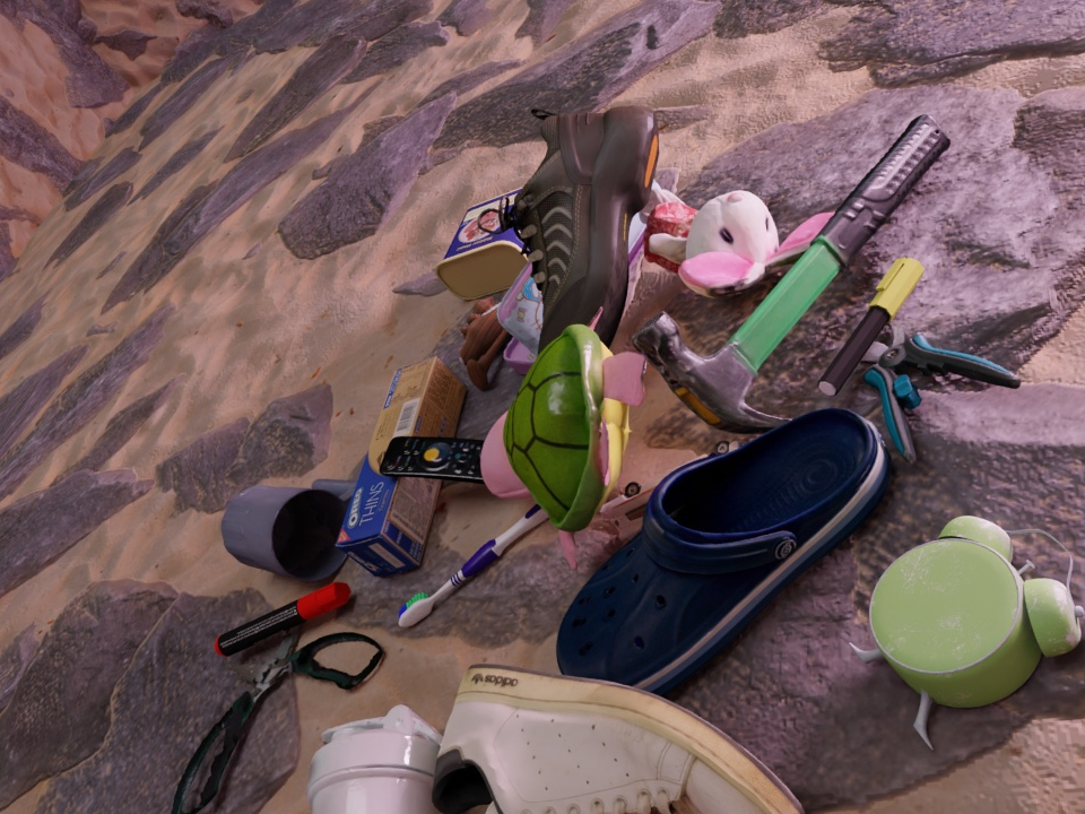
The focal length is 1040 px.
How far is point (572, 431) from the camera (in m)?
0.680
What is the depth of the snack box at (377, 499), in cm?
93.7
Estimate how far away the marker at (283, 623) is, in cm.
91.6
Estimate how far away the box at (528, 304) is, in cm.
95.2
